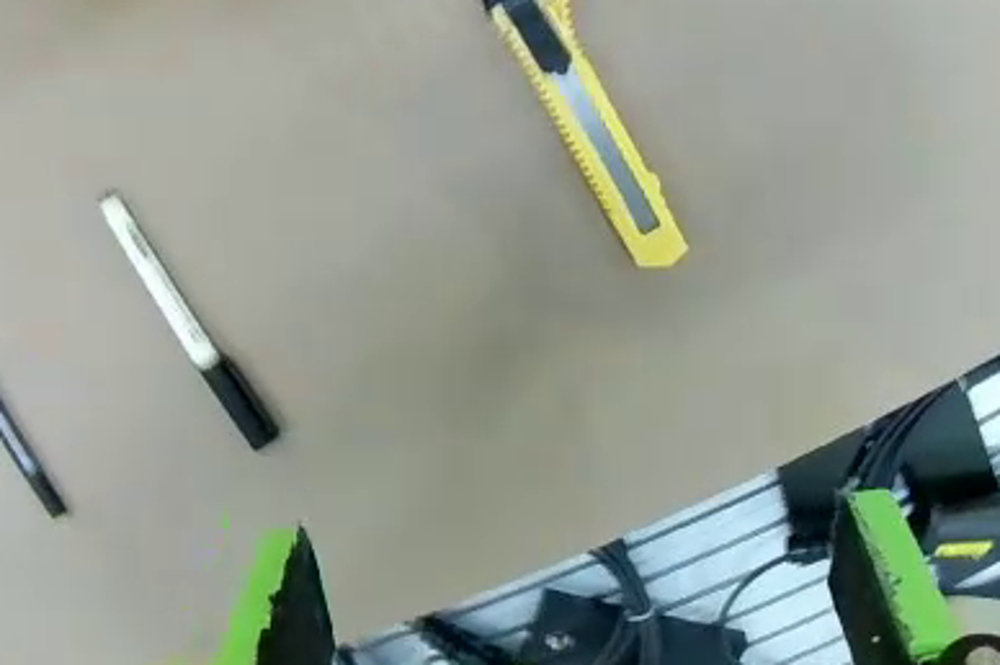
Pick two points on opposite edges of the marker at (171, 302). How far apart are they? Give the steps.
Physical span ≈ 13.6 cm
Edges: (100, 199), (269, 443)
Apparent span = sqrt((269 - 100)^2 + (443 - 199)^2) = 297 px
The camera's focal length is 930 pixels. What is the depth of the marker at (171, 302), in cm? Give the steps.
Depth = focal length * physical span / apparent span = 930 * 13.6 / 297 = 42.6 cm
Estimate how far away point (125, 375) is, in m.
0.423
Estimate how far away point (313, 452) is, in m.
0.426
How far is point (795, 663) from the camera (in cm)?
61.2
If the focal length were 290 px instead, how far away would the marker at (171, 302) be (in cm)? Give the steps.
Depth = focal length * physical span / apparent span = 290 * 13.6 / 297 = 13.3 cm
